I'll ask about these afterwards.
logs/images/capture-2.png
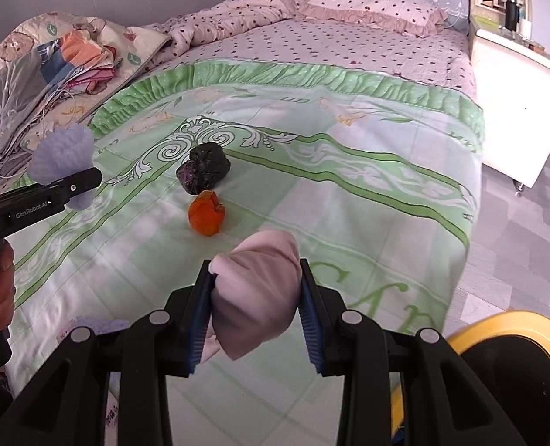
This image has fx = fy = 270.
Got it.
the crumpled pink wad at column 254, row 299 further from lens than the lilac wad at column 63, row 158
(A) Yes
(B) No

B

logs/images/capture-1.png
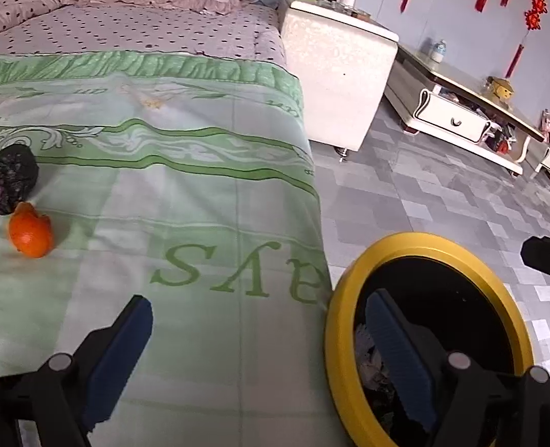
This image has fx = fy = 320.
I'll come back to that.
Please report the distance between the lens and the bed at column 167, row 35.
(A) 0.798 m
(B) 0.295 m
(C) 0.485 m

A

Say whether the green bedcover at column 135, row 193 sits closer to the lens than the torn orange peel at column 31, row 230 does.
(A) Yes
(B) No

B

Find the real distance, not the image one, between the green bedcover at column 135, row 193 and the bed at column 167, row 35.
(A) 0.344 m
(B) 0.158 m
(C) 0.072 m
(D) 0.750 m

D

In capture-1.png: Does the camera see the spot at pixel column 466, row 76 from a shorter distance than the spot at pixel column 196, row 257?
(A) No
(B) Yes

A

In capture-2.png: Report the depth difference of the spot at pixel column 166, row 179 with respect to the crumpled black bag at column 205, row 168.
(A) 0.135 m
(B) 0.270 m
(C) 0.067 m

C

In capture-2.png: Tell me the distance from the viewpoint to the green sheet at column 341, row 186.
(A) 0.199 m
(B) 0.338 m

B

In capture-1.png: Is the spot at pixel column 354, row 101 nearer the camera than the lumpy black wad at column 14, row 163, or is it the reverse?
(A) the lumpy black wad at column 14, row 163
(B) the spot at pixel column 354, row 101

A

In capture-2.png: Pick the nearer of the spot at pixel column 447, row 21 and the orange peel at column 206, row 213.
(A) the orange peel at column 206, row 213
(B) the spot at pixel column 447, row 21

A

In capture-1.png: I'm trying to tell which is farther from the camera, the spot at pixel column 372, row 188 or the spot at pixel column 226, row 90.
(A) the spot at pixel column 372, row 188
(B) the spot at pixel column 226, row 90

A

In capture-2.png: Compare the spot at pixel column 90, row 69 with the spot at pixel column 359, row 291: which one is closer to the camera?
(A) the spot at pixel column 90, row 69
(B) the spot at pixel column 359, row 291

B

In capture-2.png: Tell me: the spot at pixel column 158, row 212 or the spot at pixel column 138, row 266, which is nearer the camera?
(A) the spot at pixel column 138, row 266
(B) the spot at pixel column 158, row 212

A

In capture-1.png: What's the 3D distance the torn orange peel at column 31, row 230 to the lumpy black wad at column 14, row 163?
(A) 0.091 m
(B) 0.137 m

A

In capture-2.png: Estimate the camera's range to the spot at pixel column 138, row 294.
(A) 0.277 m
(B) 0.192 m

A

